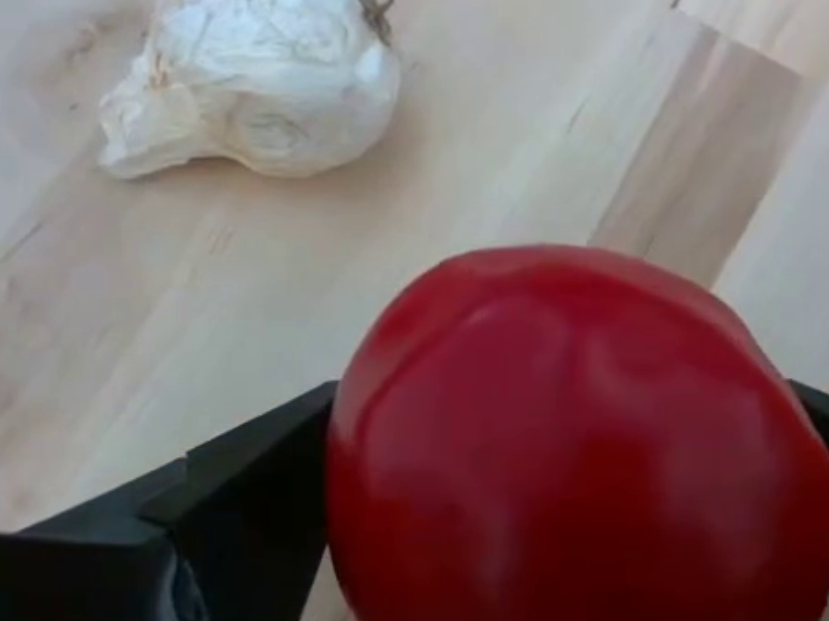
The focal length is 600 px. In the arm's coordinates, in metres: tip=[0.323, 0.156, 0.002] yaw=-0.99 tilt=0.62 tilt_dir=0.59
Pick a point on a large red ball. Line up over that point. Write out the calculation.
Large red ball: pixel (581, 476)
Where the gripper would land: (559, 411)
Gap right in the picture ≈ -0.001 m
Gap up in the picture ≈ -0.011 m
Picture right, in the arm's axes = (cos(yaw), sin(yaw)) = (cos(-0.99), sin(-0.99)) = (0.549, -0.836)
Picture up, in the arm's axes = (-sin(yaw), cos(yaw)) = (0.836, 0.549)
Move = gap right × picture right + gap up × picture up = -0.001 × (0.549, -0.836) + (-0.011) × (0.836, 0.549) = (-0.010, -0.005) m
Goal = tip + move = (0.323, 0.156) + (-0.010, -0.005) = (0.313, 0.151) m
Length of the move = √((-0.010)² + (-0.005)²) = 0.011 m
Lined up to begin with (within 0.02 m)? 0.011 < 0.02, so yes
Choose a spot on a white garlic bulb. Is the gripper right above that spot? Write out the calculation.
White garlic bulb: pixel (260, 87)
Where the gripper would land: (559, 411)
Gap right in the picture ≈ -0.051 m
Gap up in the picture ≈ 0.053 m
Picture right, in the arm's axes = (cos(yaw), sin(yaw)) = (cos(-0.99), sin(-0.99)) = (0.549, -0.836)
Picture up, in the arm's axes = (-sin(yaw), cos(yaw)) = (0.836, 0.549)
Move = gap right × picture right + gap up × picture up = -0.051 × (0.549, -0.836) + 0.053 × (0.836, 0.549) = (0.016, 0.072) m
Goal = tip + move = (0.323, 0.156) + (0.016, 0.072) = (0.339, 0.228) m
Length of the move = √(0.016² + 0.072²) = 0.074 m
Lined up (within 0.02 m)? 0.074 ≥ 0.02, so no
